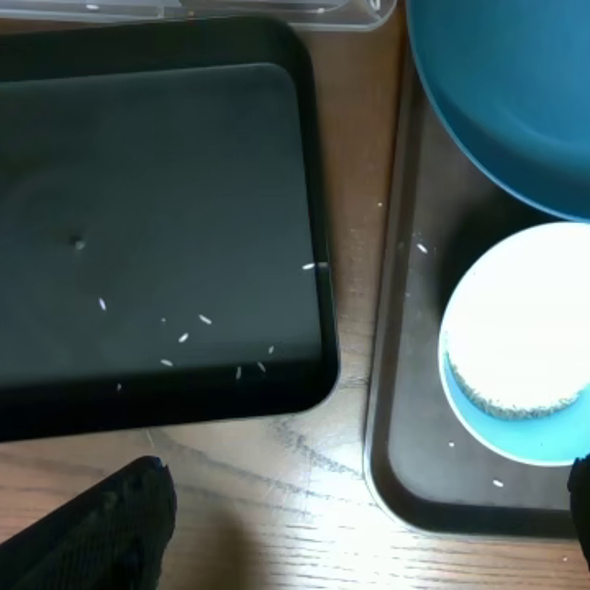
Query: Please report the distance between the lens and the black tray seen at 81,197.
Options: 12 cm | 28 cm | 43 cm | 18 cm
Result: 28 cm
Query: Is the black tray seen at 81,197 on the left or right of the gripper as seen in the photo?
Options: right | left
Result: left
